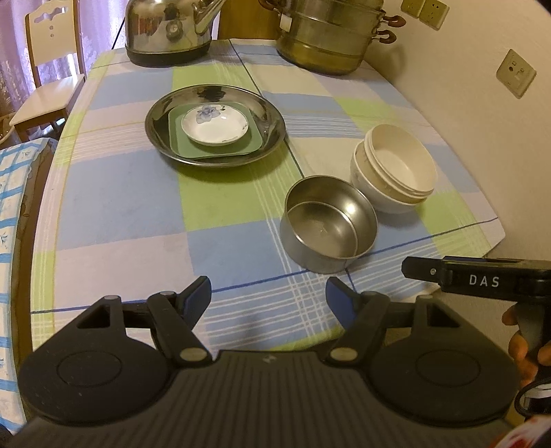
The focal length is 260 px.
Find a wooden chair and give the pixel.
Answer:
[50,96]

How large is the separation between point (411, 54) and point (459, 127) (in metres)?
0.266

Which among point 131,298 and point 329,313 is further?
point 329,313

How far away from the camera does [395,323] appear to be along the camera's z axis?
0.082 metres

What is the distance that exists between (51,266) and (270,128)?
364 millimetres

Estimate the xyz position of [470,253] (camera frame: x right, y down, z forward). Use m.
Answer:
(0.356, 0.061, 0.346)

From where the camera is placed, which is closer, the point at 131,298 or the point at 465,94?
the point at 131,298

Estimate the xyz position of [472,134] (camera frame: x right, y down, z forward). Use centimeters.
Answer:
(49.7, -20.4, 45.6)

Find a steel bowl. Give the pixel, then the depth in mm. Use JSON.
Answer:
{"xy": [327, 224], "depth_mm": 320}

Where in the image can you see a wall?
[482,120]

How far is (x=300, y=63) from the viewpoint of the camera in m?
0.562

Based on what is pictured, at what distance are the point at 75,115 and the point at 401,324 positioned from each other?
0.550 meters

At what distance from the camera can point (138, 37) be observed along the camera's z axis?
41.2cm

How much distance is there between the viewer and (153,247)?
0.263 metres

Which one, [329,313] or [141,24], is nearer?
[329,313]

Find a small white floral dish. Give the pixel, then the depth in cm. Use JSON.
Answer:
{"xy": [215, 124], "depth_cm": 38.3}

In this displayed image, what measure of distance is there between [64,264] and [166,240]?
5.25 inches

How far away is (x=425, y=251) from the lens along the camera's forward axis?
1.081ft

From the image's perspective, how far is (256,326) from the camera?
240 millimetres

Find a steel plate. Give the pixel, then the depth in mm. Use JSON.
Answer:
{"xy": [271, 127], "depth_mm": 381}

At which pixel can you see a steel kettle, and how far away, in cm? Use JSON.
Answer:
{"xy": [165, 31], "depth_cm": 41.4}

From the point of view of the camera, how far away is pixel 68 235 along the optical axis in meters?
0.243

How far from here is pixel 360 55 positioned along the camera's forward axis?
21.38 inches
